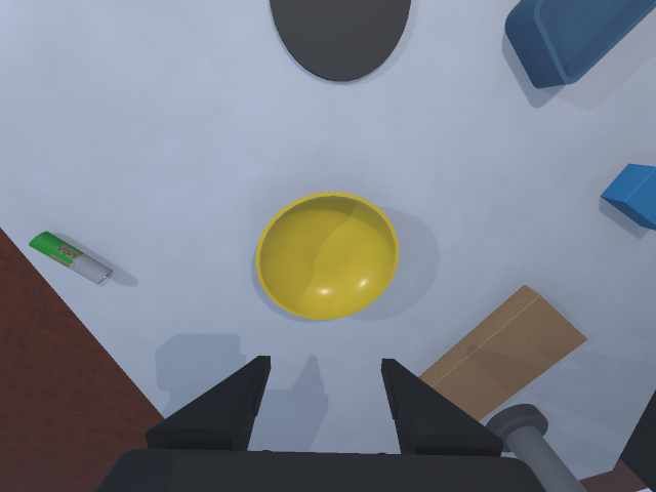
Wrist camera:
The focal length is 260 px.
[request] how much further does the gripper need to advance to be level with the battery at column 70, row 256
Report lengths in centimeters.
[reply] about 7.9 centimeters
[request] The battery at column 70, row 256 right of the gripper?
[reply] no
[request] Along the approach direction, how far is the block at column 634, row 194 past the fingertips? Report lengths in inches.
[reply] about 5.2 inches
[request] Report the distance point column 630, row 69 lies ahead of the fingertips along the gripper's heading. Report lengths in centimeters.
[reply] about 13.7 centimeters
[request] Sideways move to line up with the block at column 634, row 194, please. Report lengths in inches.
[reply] right: 10.8 inches
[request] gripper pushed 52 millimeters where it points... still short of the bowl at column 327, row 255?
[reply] yes
